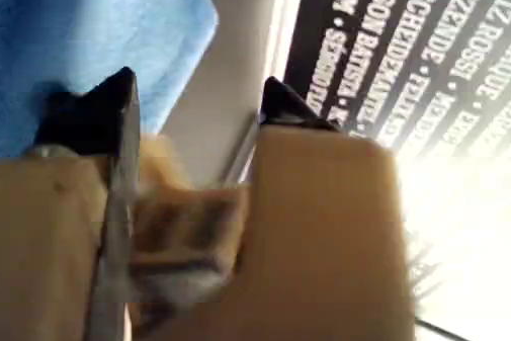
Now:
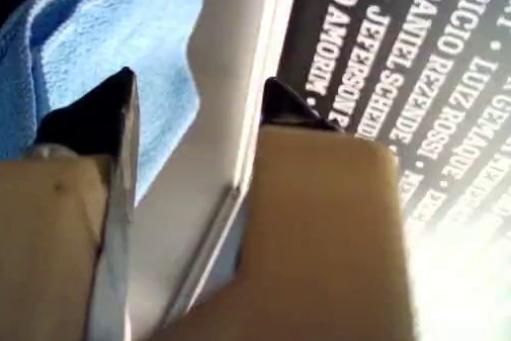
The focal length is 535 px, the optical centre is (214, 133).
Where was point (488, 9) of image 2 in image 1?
out of view
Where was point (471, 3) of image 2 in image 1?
out of view
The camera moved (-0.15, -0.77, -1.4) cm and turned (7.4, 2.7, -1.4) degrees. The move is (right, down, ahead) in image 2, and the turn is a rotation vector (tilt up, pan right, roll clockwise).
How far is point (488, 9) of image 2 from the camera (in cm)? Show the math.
Same point in image 1: out of view, so can't triangulate
Depth: about 54.6 cm
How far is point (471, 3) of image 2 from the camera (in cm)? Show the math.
Same point in image 1: out of view, so can't triangulate
Depth: about 54.9 cm
